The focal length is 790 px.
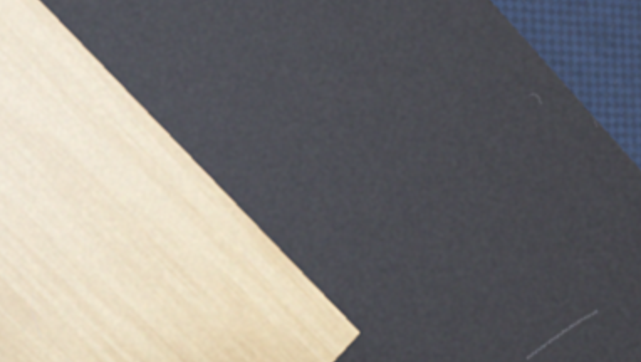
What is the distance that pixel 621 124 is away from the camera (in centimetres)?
148.6

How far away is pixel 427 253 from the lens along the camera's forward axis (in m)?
0.330

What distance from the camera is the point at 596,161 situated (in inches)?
14.08

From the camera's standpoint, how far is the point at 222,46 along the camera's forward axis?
0.312m
